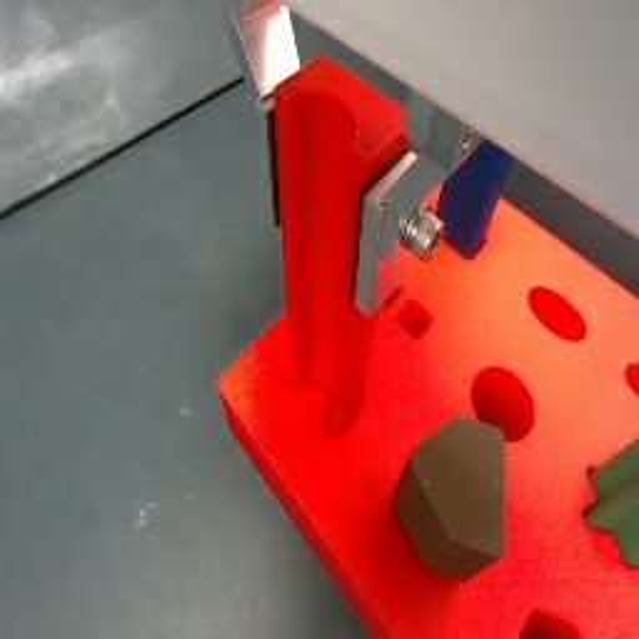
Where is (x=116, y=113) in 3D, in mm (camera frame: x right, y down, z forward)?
(-199, -156, 391)

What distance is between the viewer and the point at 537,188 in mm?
310

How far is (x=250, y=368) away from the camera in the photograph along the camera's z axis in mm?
231

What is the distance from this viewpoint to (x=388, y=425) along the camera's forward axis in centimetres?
21.6

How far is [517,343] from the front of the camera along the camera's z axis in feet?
0.79

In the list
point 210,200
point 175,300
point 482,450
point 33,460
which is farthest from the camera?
point 210,200

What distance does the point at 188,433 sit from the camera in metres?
0.27

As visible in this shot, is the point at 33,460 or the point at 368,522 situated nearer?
the point at 368,522

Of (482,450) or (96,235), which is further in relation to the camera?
(96,235)

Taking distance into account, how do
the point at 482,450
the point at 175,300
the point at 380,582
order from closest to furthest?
the point at 482,450 → the point at 380,582 → the point at 175,300

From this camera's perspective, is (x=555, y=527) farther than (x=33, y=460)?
No

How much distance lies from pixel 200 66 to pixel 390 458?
1.263 ft

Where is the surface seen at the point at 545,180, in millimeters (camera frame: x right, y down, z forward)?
(185, -82, 306)

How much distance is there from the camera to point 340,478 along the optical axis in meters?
0.20

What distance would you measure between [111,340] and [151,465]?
0.09m

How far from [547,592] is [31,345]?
1.160 feet

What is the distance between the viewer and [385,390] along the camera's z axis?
22.5 cm

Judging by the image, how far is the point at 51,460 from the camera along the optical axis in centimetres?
25.6

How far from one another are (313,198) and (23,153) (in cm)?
34.6

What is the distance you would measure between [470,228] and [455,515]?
156mm

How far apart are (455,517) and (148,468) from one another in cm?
19.6

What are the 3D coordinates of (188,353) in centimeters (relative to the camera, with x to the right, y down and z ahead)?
(-9.3, 1.9, 29.3)

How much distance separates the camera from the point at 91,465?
255 millimetres
